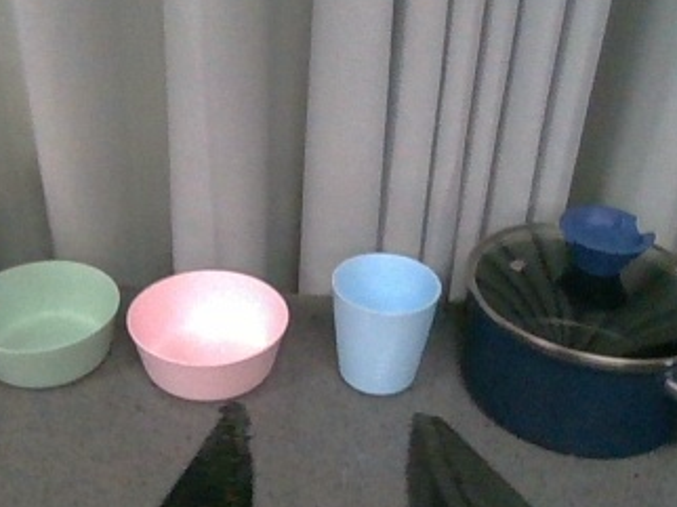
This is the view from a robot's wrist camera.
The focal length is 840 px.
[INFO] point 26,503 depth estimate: 0.50 m.
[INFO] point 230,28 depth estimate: 0.59 m.
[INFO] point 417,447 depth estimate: 0.09 m.
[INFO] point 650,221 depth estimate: 0.68 m.
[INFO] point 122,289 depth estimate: 0.71 m.
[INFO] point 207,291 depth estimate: 0.65 m.
